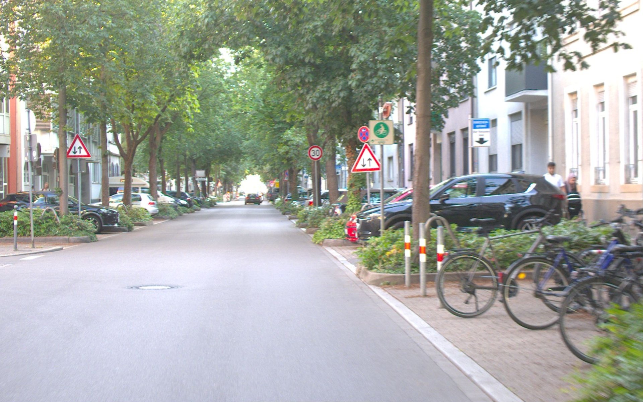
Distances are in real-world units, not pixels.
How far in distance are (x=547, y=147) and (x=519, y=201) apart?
1191 centimetres

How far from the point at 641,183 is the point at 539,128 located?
30.7ft

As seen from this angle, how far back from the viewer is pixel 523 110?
36796mm

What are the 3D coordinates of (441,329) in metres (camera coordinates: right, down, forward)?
(1.28, 1.37, 12.03)

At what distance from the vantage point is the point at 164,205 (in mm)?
62273

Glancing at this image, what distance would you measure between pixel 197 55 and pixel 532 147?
1098 centimetres

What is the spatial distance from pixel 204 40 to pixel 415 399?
23.3 m

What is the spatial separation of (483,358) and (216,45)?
21228mm

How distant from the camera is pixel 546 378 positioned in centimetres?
888

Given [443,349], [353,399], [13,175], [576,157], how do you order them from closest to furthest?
[353,399]
[443,349]
[576,157]
[13,175]

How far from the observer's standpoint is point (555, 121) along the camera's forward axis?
35.1m

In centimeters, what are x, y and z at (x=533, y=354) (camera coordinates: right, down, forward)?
(188, 137, 1006)

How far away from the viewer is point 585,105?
30623 millimetres

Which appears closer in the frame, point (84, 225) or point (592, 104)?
point (592, 104)

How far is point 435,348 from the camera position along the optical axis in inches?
423

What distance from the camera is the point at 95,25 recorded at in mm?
31583

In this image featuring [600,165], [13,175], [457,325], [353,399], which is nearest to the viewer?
[353,399]

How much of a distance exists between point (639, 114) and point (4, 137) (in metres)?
28.6

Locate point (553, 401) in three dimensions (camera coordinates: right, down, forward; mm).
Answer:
(1630, 1414, 8009)

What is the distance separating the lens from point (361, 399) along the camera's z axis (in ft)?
26.7

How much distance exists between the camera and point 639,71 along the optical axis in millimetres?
25616

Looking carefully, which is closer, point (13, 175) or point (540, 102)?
point (540, 102)

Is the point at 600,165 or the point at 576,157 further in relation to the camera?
the point at 576,157
